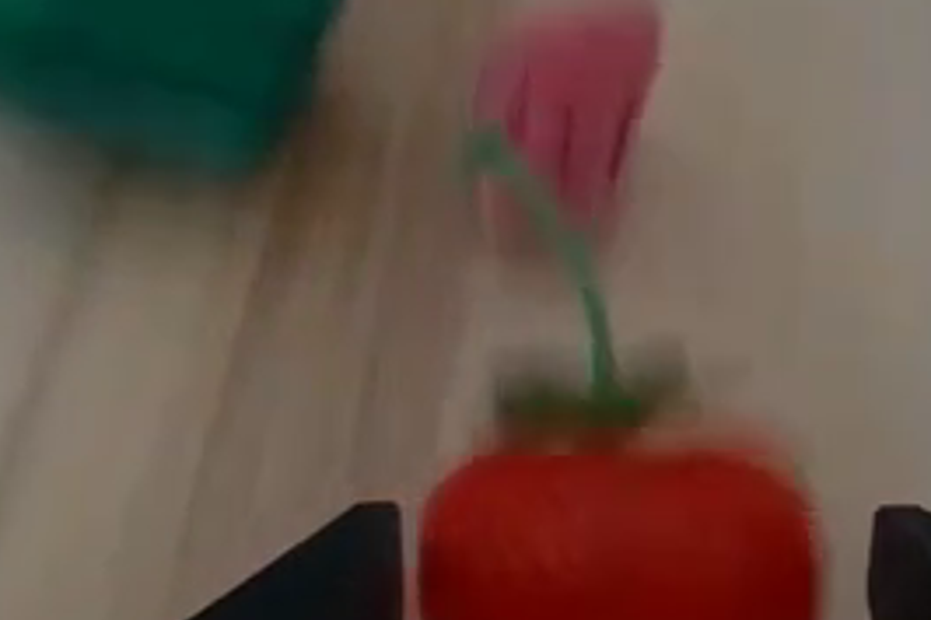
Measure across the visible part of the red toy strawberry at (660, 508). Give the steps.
Real span: about 3.4 cm
Endpoints: (450, 478), (813, 531)
Span in pixels = sqrt((813 - 450)^2 + (531 - 478)^2) = 367 px
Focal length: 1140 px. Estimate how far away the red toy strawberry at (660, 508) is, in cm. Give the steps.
Depth = focal length * real span / span in pixels = 1140 * 3.4 / 367 = 10.6 cm
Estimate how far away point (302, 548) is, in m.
0.09
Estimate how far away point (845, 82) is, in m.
0.17
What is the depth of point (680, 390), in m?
0.14
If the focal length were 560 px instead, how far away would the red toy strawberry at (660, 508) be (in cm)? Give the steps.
Depth = focal length * real span / span in pixels = 560 * 3.4 / 367 = 5.2 cm
